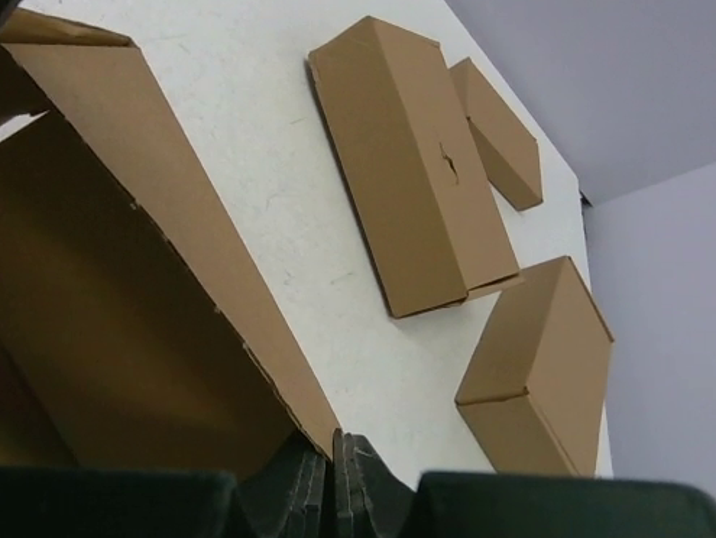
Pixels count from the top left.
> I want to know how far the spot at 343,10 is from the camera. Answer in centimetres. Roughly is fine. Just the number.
43
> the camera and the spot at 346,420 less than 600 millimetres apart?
Yes.
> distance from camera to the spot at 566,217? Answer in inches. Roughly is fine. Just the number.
27
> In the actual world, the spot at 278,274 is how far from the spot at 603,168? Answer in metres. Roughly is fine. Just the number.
0.65
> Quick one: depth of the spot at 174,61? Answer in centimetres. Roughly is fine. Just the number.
28
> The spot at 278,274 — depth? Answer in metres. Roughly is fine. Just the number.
0.29
